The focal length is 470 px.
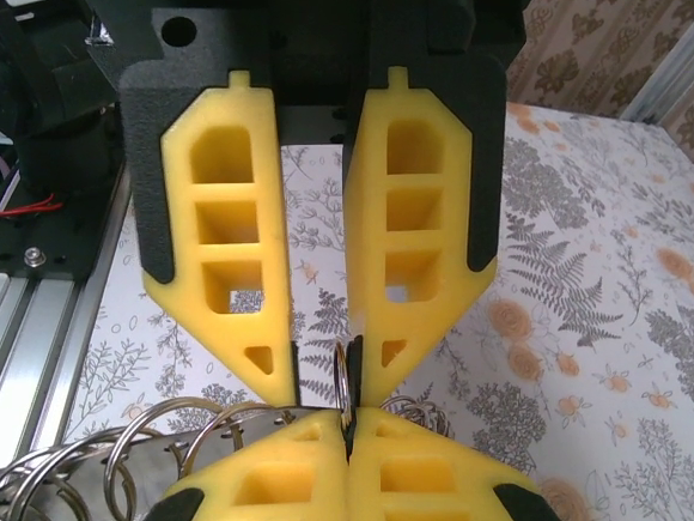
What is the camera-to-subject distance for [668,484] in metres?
0.334

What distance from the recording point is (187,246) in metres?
0.085

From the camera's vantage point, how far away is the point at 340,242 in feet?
1.344

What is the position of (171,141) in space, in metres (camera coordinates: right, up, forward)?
(-0.031, 0.021, 0.083)

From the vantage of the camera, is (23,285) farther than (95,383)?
Yes

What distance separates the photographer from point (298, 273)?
0.379 meters

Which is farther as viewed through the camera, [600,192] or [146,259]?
[600,192]

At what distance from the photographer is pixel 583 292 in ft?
1.438

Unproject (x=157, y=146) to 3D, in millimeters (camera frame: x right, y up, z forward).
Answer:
(-34, 20, 82)

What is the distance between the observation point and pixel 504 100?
0.291ft

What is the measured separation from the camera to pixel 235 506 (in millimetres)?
61

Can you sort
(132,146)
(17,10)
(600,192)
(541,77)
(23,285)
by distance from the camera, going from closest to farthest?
1. (132,146)
2. (17,10)
3. (23,285)
4. (600,192)
5. (541,77)

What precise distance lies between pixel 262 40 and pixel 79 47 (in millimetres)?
270

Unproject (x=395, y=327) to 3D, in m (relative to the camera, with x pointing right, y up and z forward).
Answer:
(0.009, -0.013, 0.091)

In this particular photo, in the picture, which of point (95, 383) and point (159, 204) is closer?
point (159, 204)

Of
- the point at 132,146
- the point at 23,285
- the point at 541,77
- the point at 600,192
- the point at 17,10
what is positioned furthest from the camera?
the point at 541,77

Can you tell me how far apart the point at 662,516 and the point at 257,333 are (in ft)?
1.190

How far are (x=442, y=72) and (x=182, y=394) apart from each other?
0.272m

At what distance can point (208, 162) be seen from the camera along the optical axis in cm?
8.9

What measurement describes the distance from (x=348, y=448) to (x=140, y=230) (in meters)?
0.052

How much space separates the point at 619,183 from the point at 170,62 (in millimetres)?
618

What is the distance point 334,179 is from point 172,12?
1.248 feet

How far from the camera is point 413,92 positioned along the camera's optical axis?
87 millimetres
